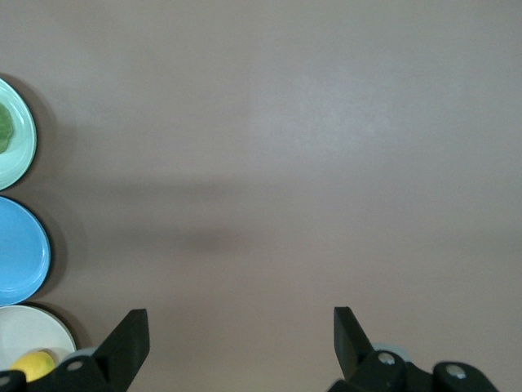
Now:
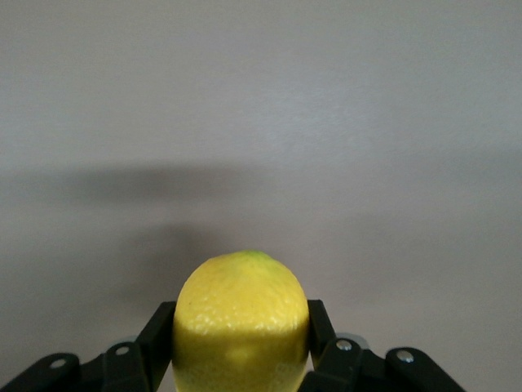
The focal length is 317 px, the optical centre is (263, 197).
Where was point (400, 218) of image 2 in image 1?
[396, 161]
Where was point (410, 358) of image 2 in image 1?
on the gripper
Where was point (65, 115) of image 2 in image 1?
[228, 95]
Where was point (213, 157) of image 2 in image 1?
[298, 121]
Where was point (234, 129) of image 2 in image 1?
[311, 107]
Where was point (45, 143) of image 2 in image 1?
[217, 108]
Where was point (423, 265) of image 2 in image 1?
[407, 189]
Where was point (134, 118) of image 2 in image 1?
[261, 99]
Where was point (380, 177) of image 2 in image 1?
[386, 138]
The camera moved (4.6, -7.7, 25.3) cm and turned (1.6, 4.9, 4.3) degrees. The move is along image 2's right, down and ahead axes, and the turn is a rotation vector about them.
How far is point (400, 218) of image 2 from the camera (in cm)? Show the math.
In image 1: (396, 161)
Lens distortion: small
With the camera's turn undone = (396, 161) rotated by (-1.6, -4.9, -4.3) degrees = (362, 162)
Disparity in y = 162 - 218 = -56 px
Pixels from centre = 162 - 197 = -35 px
Depth = (focal length × move down - pixels from centre × move ahead) / disparity = (317 × (-7.7) - (-35) × 25.3) / (-56) = (-2440.9 - (-885.5)) / (-56) = -1555.4 / (-56) = 27.8 cm
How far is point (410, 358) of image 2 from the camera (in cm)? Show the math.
In image 1: it moves with the camera, so can't triangulate
Estimated depth ≈ 10.1 cm
